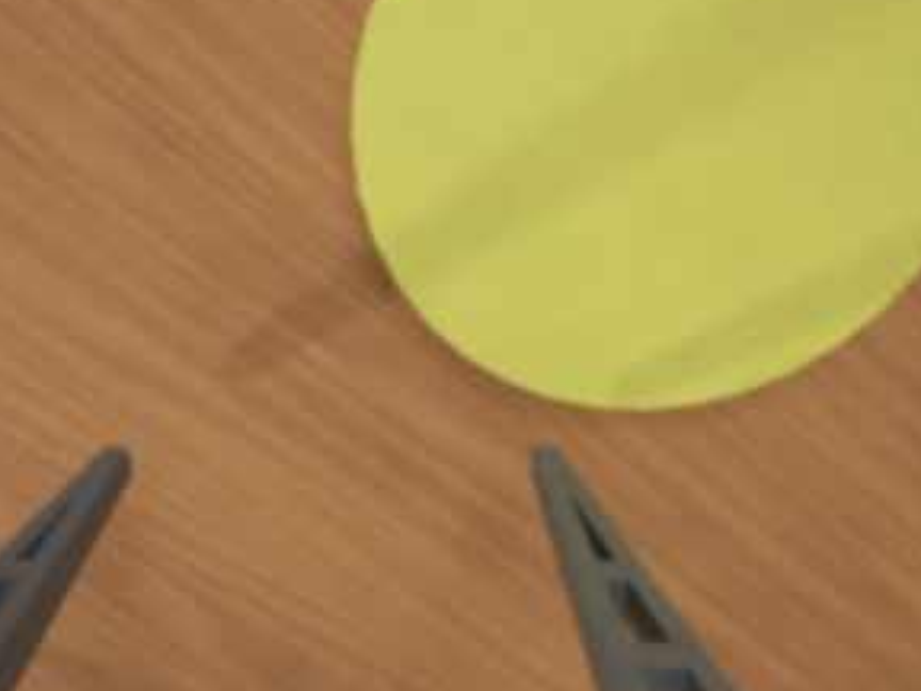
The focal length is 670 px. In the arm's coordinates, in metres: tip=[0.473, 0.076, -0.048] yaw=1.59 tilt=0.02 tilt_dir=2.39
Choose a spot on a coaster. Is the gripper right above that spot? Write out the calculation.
Coaster: at (682, 75)
Going straight down, the gripper lands at: (333, 422)
Error right in the picture ~ 0.052 m
Error up in the picture ~ 0.059 m
Picture right, in the arm's axes = (cos(yaw), sin(yaw)) = (cos(1.59), sin(1.59)) = (-0.019, 1.000)
Picture up, in the arm's axes = (-sin(yaw), cos(yaw)) = (-1.000, -0.019)
Move = error right * picture right + error up * picture up = 0.052 * (-0.019, 1.000) + 0.059 * (-1.000, -0.019) = (-0.060, 0.051) m
Target = tip + move = (0.473, 0.076) + (-0.060, 0.051) = (0.413, 0.127) m
Length of the move = sqrt((-0.060)**2 + 0.051**2) = 0.079 m
Lined up (within 0.02 m)? 0.079 >= 0.02, so no
